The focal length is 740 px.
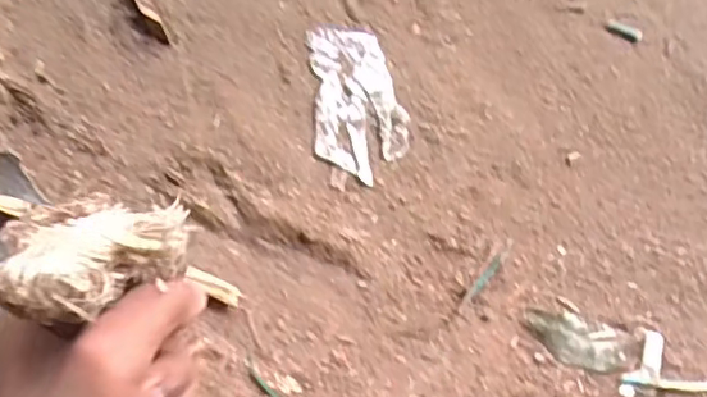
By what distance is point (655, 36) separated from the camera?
564mm

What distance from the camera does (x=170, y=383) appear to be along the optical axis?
0.254 meters

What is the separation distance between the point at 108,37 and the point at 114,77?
0.119 ft

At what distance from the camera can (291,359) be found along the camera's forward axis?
453 millimetres

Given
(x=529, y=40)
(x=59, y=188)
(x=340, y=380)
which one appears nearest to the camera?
(x=340, y=380)

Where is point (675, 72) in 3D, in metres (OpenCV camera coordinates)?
(0.241, -0.094, 0.551)

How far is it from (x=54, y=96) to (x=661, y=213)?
1.426ft

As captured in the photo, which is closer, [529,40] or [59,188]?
[59,188]

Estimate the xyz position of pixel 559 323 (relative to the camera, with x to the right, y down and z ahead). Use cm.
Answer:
(13.1, 7.9, 46.8)

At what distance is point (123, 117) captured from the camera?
52.8 cm

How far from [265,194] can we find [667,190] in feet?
0.914

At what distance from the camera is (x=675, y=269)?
0.488 m

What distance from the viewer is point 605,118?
537 mm

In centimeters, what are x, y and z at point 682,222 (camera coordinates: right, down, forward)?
(22.5, 1.6, 50.4)

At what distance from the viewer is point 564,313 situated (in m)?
0.472

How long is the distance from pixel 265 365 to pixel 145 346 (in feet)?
0.751

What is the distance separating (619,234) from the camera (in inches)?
19.69

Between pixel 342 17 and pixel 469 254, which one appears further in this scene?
pixel 342 17

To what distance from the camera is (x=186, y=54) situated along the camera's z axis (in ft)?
1.813

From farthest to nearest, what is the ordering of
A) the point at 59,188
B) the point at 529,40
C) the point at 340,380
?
the point at 529,40
the point at 59,188
the point at 340,380

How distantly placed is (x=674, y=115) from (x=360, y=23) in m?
0.242

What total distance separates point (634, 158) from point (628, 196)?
0.102 feet

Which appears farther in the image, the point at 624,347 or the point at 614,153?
the point at 614,153
